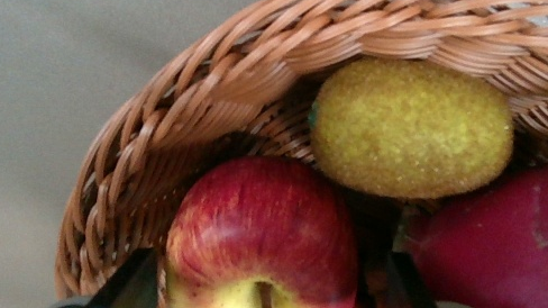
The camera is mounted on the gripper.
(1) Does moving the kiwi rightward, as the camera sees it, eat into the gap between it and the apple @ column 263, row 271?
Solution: no
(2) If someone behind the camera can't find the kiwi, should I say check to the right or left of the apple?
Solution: right
